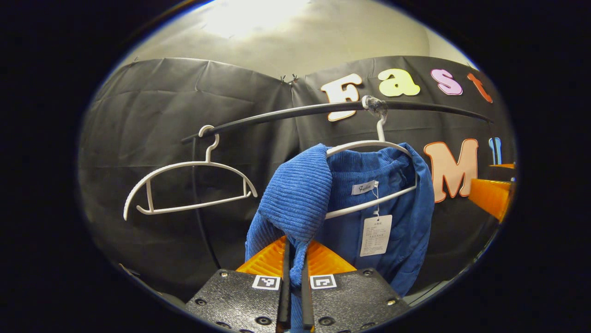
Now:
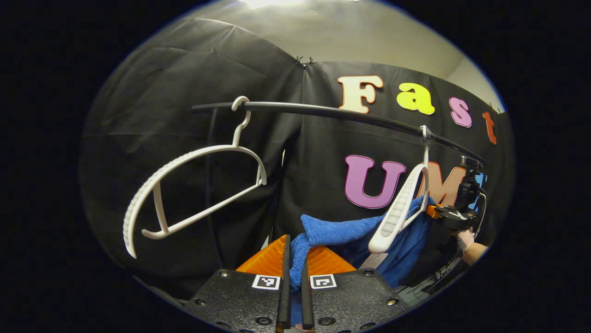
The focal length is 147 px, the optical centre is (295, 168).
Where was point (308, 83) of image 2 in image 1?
[297, 99]
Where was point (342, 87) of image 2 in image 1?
[326, 94]
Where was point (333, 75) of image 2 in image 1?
[316, 85]
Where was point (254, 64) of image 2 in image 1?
[238, 94]
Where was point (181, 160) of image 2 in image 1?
[162, 169]
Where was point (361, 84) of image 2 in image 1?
[342, 86]
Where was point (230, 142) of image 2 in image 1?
[231, 166]
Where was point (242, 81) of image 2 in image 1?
[230, 111]
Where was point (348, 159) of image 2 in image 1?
hidden
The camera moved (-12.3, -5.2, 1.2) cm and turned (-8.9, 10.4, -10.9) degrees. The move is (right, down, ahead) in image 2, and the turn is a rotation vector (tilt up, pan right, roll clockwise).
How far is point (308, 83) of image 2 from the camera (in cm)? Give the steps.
In image 1: (297, 99)
Lens distortion: too large to triangulate
Depth ~ 88.4 cm
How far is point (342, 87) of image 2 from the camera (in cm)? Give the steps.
In image 1: (326, 94)
Lens distortion: too large to triangulate
Depth ~ 75.1 cm
